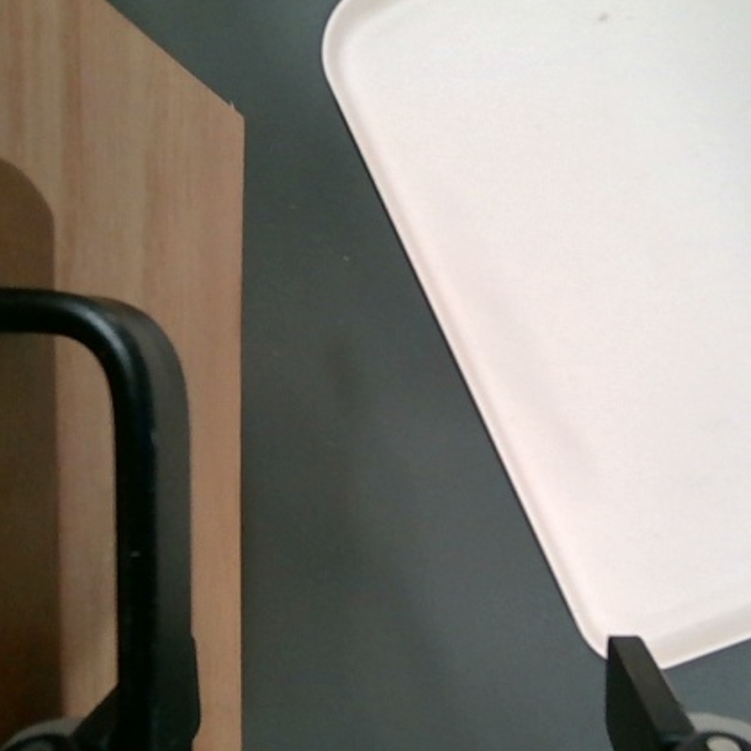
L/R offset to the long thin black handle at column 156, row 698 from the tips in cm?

left by 3.5

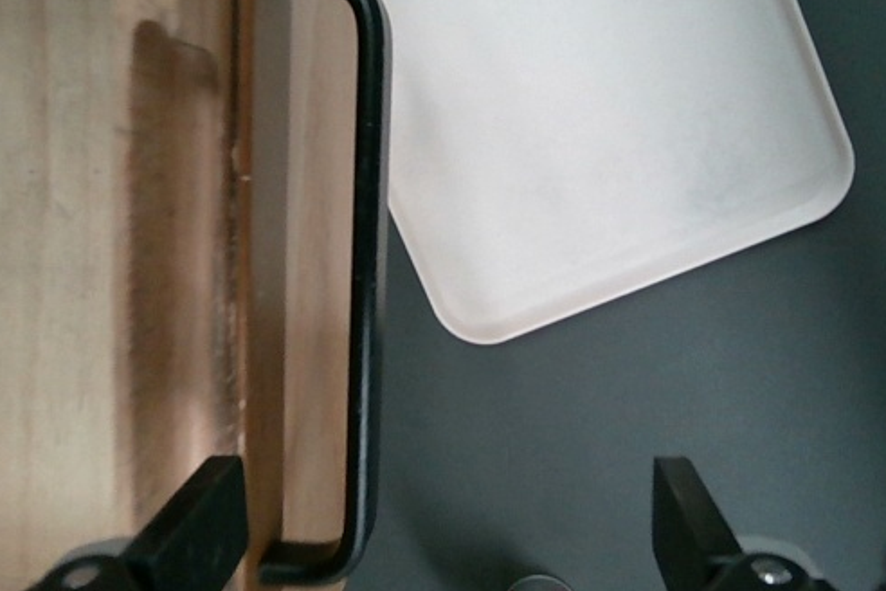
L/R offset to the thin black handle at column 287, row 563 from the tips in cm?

left by 4.1

